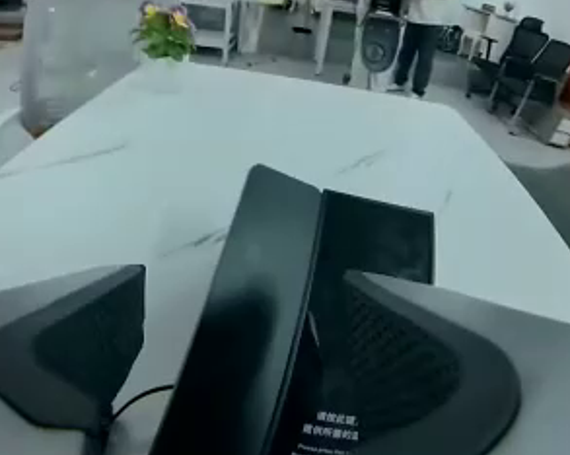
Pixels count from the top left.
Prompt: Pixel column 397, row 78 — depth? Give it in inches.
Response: 105.3 inches

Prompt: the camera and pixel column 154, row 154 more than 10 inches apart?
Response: yes

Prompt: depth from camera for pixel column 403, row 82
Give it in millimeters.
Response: 2693 millimeters

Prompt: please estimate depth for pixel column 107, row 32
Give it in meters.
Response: 0.528 meters

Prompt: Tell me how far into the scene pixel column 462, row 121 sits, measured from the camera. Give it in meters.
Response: 0.558 meters

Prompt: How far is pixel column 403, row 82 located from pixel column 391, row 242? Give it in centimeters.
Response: 312.5 centimeters

